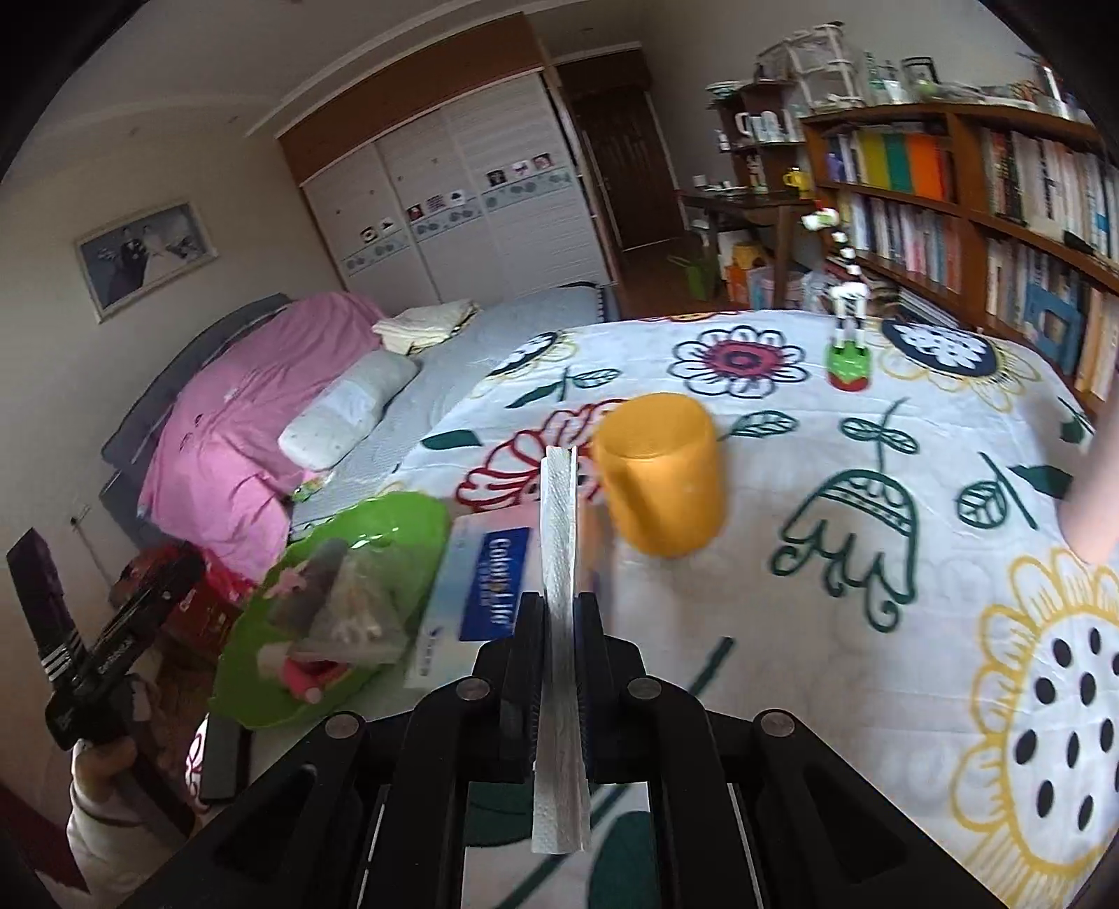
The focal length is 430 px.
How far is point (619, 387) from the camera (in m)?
0.432
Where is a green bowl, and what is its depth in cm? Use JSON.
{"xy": [413, 522], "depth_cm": 32.5}
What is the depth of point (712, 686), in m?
0.191
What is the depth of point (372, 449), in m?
1.336
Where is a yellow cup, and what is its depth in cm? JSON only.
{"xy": [654, 449], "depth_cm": 21.1}
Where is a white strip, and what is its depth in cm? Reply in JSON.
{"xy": [561, 796], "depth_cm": 9.5}
